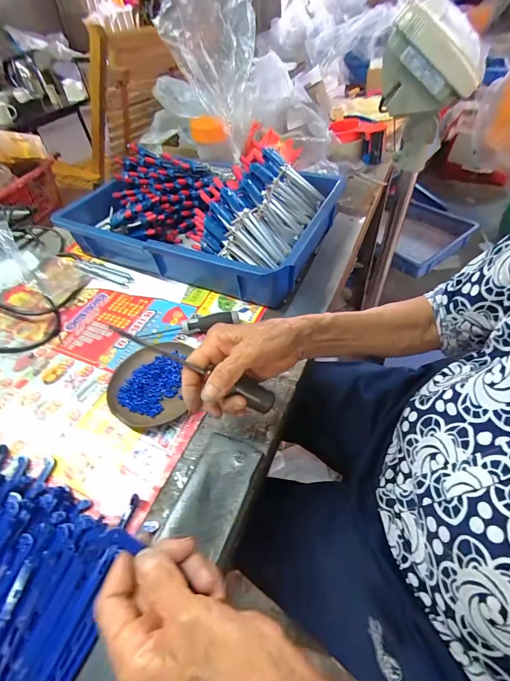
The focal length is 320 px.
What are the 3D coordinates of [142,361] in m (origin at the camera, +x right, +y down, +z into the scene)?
(-0.144, 0.026, 0.409)

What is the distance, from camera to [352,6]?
1488 millimetres

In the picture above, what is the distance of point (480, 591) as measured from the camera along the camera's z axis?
0.215 m

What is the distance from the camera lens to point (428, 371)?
0.435 meters

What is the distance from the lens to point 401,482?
31.2cm

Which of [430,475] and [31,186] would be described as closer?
[430,475]

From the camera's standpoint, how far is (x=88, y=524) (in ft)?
0.950

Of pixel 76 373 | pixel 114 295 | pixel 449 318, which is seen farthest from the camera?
pixel 114 295

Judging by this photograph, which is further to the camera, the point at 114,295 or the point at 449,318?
the point at 114,295

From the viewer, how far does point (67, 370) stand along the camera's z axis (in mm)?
424

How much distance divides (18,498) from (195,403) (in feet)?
0.641

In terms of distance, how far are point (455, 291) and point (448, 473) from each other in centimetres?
17.6

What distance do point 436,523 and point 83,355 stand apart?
0.444 metres

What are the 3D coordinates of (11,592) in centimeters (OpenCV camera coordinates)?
(-19.3, 19.9, 25.2)

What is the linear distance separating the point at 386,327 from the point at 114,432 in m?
0.322

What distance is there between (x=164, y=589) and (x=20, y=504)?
209mm

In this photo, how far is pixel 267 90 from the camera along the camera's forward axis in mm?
682

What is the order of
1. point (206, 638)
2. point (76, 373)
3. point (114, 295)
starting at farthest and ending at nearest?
point (114, 295) → point (76, 373) → point (206, 638)

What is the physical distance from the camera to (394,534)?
321mm

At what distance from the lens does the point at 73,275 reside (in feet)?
1.873

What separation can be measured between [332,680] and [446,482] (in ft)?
0.502

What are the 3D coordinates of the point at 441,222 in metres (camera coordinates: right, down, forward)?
(0.749, -0.473, 1.280)

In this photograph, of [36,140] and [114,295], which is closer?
[114,295]
